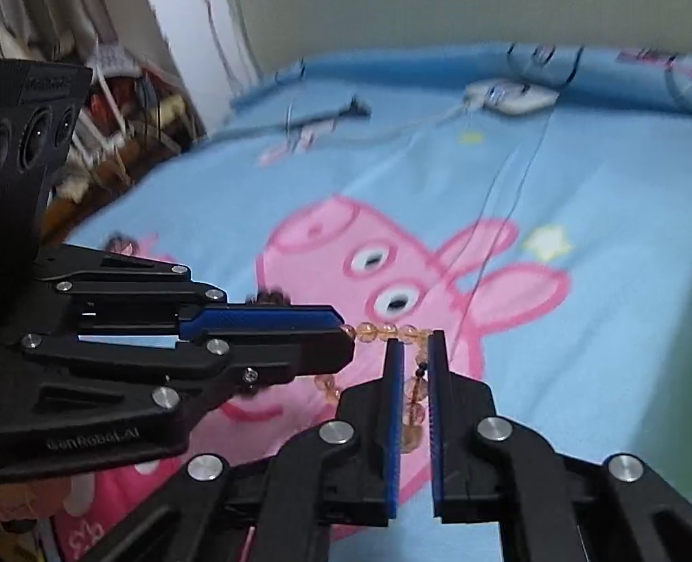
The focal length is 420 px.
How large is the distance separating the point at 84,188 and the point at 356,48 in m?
0.559

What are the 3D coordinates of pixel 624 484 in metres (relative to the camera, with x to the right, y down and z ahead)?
(0.047, 0.038, 0.057)

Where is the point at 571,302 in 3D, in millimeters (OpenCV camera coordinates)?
(107, 12, 181)

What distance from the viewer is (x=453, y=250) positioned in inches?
9.43

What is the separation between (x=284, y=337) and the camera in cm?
13.9

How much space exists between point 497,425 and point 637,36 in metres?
0.367

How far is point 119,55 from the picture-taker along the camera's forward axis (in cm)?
79.7

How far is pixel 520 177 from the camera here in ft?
0.874

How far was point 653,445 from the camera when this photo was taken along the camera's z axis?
11.9 cm

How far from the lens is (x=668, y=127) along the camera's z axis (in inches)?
9.40

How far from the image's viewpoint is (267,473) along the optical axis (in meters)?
0.077

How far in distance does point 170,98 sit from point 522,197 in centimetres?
71.8

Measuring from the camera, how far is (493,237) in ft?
0.766

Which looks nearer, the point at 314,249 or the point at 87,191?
the point at 314,249

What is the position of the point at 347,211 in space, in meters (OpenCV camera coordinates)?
(0.001, -0.052, 0.311)

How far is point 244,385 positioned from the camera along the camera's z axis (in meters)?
0.125

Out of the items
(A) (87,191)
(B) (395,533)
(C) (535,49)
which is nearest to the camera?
(B) (395,533)

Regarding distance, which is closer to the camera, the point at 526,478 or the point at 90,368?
the point at 526,478

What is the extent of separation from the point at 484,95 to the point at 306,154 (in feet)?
0.620

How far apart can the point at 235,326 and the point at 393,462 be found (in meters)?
0.079

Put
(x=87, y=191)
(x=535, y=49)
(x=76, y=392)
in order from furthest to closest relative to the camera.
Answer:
(x=87, y=191) → (x=535, y=49) → (x=76, y=392)

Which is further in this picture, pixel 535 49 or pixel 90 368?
pixel 535 49

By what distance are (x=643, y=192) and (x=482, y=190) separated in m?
0.110
